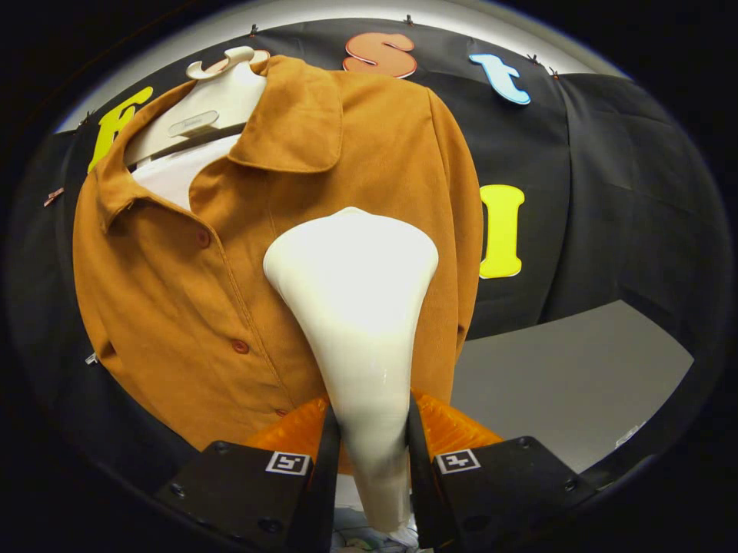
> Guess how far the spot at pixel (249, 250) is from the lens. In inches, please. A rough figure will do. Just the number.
6
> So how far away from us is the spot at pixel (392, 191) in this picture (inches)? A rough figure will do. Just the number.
6
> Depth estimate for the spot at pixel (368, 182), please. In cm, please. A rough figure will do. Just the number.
16
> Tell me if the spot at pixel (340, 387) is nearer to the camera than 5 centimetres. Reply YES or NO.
NO
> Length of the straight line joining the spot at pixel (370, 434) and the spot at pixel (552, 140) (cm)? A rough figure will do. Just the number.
111
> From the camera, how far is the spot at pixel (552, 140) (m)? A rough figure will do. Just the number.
0.62
